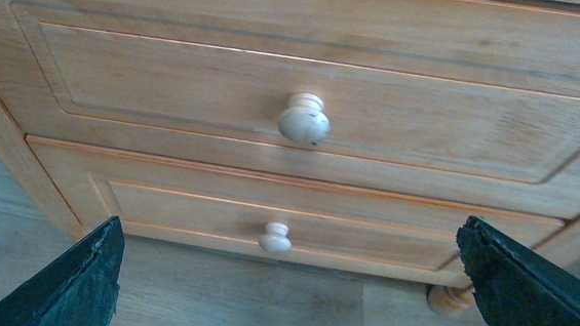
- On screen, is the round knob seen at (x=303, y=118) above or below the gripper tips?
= Above
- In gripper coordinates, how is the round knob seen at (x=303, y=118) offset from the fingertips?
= Right: 1.6 cm, down: 2.1 cm, forward: 9.7 cm
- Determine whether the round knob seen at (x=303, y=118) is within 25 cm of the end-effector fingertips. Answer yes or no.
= Yes
